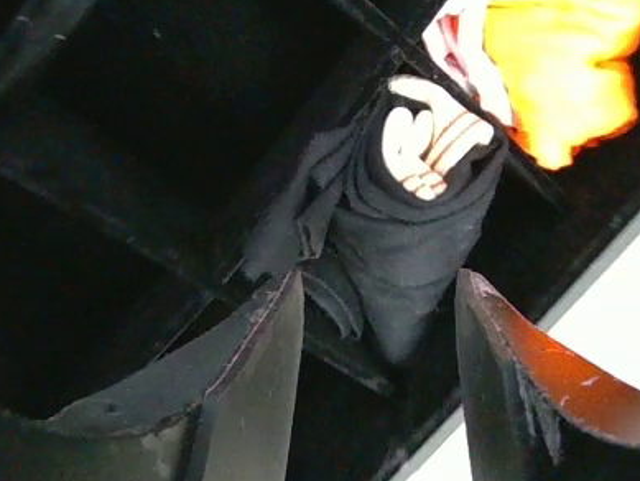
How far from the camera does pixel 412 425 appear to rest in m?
0.201

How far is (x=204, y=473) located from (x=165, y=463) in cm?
1.4

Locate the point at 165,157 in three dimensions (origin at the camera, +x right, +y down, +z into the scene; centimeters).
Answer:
(-5.4, -2.9, 22.8)

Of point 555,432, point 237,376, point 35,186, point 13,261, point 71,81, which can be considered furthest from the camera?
point 13,261

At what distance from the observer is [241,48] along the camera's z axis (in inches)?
8.44

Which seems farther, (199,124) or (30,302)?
(30,302)

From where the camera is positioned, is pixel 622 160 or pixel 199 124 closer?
pixel 622 160

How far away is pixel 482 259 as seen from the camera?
0.214m

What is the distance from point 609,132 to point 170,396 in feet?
0.504

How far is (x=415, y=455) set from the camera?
0.198 metres

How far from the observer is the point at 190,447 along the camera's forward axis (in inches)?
2.87

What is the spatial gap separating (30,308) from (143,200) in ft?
0.258

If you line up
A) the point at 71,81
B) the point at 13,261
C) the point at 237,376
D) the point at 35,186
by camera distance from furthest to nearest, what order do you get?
the point at 13,261 > the point at 71,81 > the point at 35,186 > the point at 237,376

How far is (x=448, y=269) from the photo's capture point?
19.5 centimetres

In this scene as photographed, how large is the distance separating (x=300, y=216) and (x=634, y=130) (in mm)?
104

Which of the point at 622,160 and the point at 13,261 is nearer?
the point at 622,160

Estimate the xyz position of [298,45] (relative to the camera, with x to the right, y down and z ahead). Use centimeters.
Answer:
(-0.7, -6.6, 21.5)

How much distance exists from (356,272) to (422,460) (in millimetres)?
61

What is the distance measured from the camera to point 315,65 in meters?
0.218

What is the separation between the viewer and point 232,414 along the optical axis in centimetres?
9.1

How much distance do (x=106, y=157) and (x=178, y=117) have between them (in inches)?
1.13

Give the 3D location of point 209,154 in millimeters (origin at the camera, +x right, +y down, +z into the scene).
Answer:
(-38, -31, 228)

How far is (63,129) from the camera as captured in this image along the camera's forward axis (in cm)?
20.3
